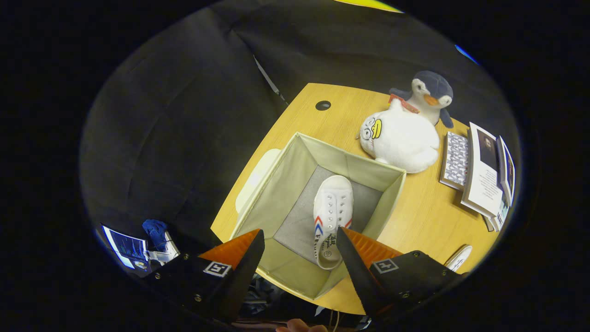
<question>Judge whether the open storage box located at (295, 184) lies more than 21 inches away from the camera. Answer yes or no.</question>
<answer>No.</answer>
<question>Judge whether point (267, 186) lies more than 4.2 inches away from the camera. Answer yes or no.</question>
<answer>Yes.</answer>
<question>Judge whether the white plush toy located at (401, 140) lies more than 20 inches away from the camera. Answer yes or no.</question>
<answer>No.</answer>
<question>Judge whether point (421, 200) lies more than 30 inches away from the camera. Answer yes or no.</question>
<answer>No.</answer>
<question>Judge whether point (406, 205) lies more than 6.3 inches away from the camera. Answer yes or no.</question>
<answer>Yes.</answer>
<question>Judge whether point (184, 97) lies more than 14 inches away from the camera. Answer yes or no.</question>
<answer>Yes.</answer>
